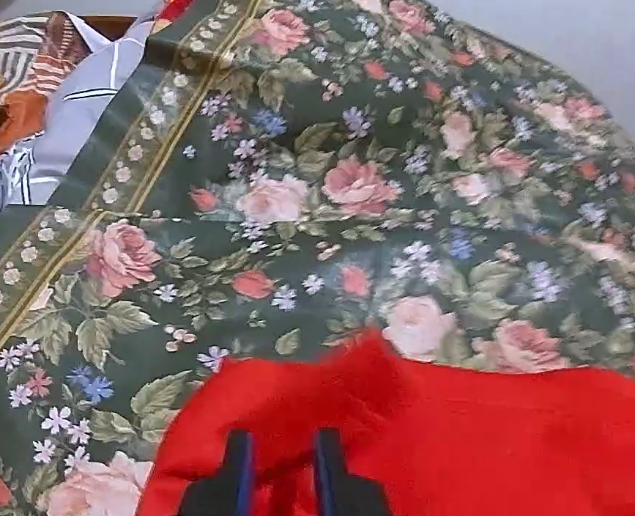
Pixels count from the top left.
range to the dark floral bedspread seen at (322, 203) (cm):
36.0
d(pixel (6, 39), pixel (467, 240)) (cm):
76.8
